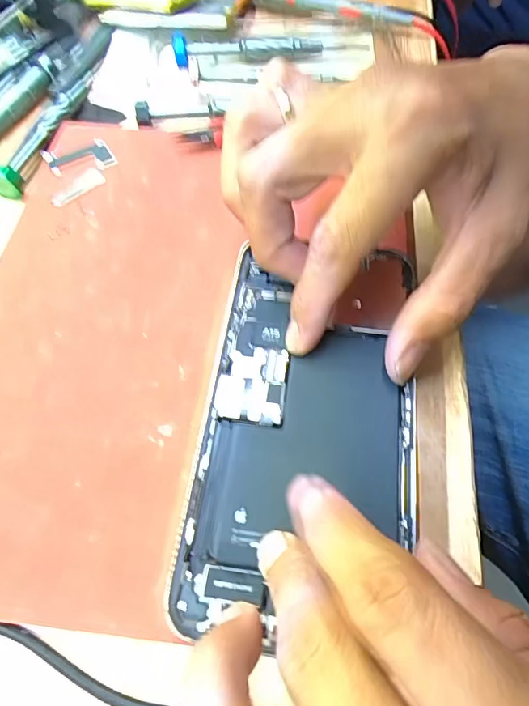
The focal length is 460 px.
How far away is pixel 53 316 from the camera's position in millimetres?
202

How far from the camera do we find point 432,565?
0.126 m

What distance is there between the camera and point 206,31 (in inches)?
12.01

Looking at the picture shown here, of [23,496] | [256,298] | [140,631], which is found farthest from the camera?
[256,298]

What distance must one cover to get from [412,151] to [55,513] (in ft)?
0.547

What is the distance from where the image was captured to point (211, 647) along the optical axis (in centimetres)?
10.2

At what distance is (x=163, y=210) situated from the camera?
23.4 centimetres

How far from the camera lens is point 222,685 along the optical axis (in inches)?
3.59

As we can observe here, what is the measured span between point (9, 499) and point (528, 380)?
33.0cm

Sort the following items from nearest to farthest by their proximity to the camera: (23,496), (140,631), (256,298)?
(140,631)
(23,496)
(256,298)

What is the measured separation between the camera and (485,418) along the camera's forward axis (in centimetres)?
33.9

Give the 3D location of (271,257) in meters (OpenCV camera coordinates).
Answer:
(0.003, -0.035, 0.170)

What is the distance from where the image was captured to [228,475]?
0.162 m

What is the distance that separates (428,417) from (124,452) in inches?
4.72

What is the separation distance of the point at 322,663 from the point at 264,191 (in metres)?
0.131

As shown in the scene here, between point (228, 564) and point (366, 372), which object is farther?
point (366, 372)

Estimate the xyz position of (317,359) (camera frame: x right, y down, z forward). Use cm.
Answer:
(2.1, 0.3, 18.2)

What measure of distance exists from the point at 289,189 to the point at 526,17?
30.61 inches

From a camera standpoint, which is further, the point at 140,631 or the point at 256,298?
the point at 256,298

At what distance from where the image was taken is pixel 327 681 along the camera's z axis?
0.089 m

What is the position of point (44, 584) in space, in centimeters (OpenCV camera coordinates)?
(-7.2, 7.6, 15.0)

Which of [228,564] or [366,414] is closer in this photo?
[228,564]

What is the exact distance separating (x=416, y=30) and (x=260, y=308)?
0.872 ft
